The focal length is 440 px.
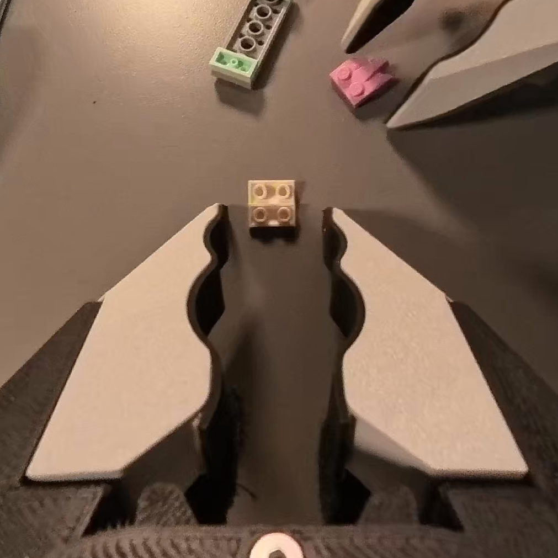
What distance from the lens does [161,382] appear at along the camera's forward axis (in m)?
0.078

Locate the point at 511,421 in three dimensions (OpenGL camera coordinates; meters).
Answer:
(0.037, -0.022, -0.071)

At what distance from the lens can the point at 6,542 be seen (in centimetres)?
5.7

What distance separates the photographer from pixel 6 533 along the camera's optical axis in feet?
0.190

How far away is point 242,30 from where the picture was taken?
16.9 centimetres

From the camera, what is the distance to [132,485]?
64 millimetres

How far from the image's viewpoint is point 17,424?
7.1cm

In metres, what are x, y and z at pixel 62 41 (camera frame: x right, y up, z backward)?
(-0.083, 0.091, -0.167)

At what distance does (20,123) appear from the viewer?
0.159m

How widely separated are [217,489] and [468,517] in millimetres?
91

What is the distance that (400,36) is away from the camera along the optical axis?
17.3 cm

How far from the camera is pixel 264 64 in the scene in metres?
0.168

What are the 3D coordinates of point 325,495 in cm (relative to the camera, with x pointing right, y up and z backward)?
(1.4, -6.4, -13.5)

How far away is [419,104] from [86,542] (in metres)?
0.149
